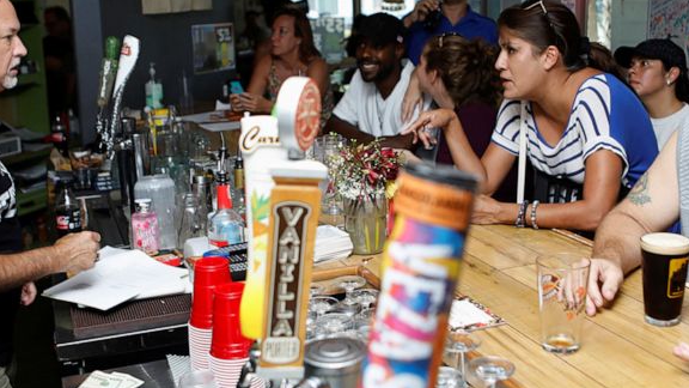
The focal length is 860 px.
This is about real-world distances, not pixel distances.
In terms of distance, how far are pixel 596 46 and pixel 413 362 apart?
11.7ft

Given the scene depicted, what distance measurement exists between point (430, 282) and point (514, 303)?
4.44ft

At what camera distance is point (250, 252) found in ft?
3.56

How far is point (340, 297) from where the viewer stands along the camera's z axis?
2.10 metres

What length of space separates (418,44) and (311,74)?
2.69ft

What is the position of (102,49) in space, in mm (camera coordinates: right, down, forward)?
(-1500, -892, 5404)

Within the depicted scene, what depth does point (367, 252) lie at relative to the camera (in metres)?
2.43

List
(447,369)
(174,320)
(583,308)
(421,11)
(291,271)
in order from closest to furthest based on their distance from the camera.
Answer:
(291,271), (447,369), (583,308), (174,320), (421,11)

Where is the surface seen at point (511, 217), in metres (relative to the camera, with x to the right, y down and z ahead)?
(0.52, 0.07, 2.67)

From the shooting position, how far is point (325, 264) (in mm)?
2368

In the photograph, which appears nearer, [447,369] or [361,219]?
[447,369]

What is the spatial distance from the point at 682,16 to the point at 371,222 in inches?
162

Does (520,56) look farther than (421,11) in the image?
No

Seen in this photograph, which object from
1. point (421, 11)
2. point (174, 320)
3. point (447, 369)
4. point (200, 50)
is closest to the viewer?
point (447, 369)

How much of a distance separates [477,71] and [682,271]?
207 cm

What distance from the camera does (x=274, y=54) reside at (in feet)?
17.9

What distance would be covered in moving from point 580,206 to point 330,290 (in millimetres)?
1002

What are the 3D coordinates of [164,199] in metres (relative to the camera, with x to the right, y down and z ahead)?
(-0.61, 0.02, 2.93)

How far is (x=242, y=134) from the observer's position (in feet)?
4.95

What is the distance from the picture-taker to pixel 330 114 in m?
4.73

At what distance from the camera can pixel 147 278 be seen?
2.44 metres

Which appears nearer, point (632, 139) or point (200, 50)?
point (632, 139)

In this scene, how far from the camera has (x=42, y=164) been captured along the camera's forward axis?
22.8ft
